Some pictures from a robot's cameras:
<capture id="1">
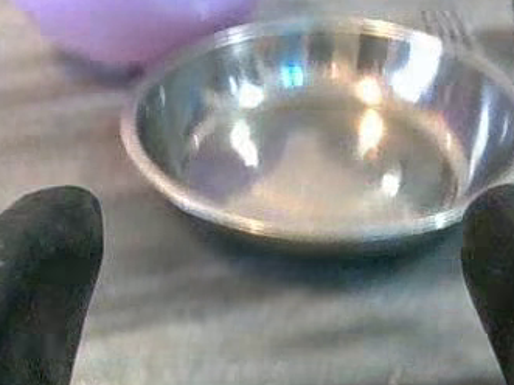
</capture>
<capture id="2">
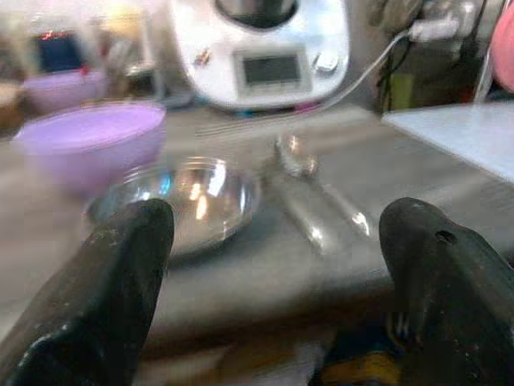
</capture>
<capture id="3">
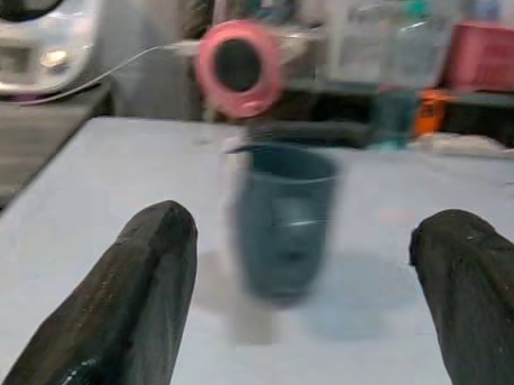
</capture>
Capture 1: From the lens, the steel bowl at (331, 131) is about 0.25 m away.
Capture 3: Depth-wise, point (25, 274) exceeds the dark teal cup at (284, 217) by 0.08 m.
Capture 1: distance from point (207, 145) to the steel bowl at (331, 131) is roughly 0.05 m
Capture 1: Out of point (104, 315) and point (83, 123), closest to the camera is point (104, 315).
